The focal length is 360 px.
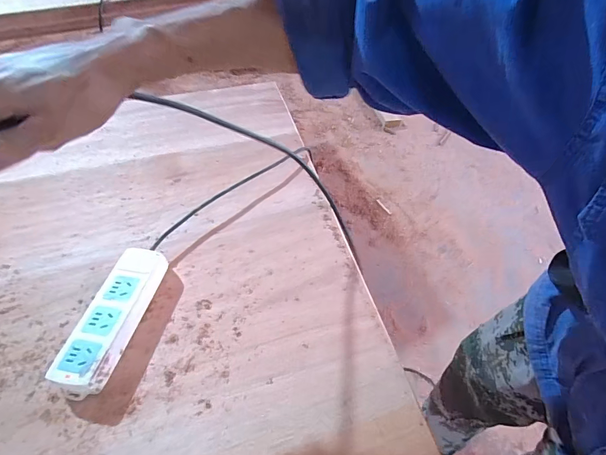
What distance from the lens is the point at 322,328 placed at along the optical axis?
45.0 centimetres

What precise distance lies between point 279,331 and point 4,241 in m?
0.413

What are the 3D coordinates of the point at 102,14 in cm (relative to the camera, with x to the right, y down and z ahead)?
(-51.9, -55.6, 99.1)

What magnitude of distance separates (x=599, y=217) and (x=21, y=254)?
660 mm

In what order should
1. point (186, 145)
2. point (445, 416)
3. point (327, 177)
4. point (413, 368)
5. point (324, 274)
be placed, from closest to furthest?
point (324, 274) < point (186, 145) < point (445, 416) < point (413, 368) < point (327, 177)

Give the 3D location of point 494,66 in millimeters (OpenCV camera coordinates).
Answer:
(133, -111, 236)

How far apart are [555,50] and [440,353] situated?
4.241 ft

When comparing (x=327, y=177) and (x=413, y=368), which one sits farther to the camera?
(x=327, y=177)

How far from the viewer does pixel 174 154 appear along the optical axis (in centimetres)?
64.9

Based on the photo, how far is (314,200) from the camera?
582 millimetres

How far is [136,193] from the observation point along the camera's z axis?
1.955 feet

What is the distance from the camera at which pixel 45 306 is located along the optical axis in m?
0.483

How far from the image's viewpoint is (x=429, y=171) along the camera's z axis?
1.801 metres

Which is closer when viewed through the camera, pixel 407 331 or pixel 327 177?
pixel 407 331

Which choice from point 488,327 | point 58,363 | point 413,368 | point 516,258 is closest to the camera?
point 58,363

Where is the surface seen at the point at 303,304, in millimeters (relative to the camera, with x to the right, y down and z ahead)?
(2, 101, 471)

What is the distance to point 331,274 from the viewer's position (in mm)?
499

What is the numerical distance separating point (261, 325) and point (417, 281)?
3.878 feet

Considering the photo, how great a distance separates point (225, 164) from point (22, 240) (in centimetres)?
30.4

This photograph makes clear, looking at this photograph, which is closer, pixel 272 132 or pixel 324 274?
pixel 324 274

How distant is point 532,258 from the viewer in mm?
1489

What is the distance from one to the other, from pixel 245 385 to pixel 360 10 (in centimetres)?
38.7

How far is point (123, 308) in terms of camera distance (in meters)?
0.443
